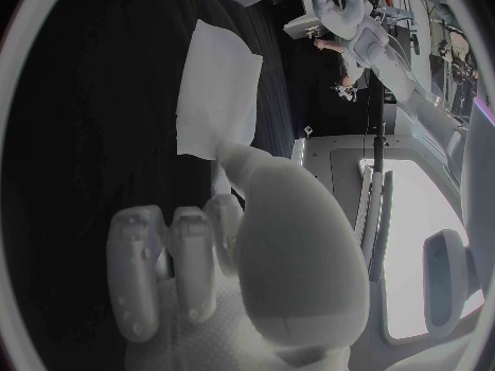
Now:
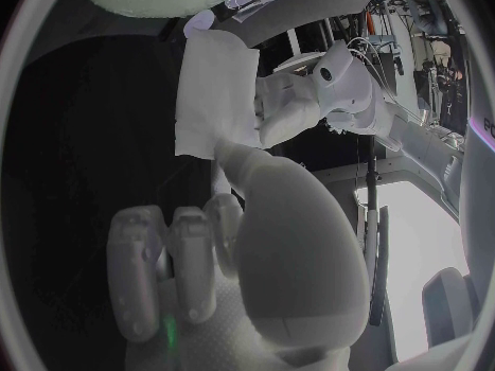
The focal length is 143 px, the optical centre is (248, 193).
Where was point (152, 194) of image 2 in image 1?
[160, 141]
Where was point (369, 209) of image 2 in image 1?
[374, 171]
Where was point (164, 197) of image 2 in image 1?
[172, 145]
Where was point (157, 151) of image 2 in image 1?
[165, 99]
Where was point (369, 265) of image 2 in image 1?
[371, 225]
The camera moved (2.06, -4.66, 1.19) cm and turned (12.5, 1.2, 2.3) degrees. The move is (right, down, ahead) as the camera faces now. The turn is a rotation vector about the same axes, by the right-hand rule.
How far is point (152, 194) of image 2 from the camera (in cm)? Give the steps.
In image 1: (160, 141)
Lens distortion: too large to triangulate
Depth ≈ 50.6 cm
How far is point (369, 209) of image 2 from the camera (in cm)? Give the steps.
In image 1: (374, 171)
Lens distortion: too large to triangulate
Depth ≈ 48.5 cm
